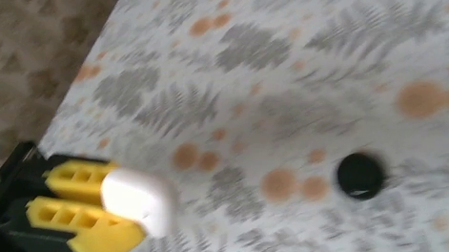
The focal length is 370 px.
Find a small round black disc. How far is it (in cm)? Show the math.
Location: (360, 175)
Opposite edges: (336, 176), (384, 176)
Span in the image = 384 - 336 = 48 px
Real span ≈ 4.4 cm
Depth = focal length × real span / span in the image = 370 × 4.4 / 48 = 33.9 cm
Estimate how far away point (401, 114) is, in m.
0.389
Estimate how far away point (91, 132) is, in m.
0.646
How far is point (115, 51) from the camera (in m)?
0.727
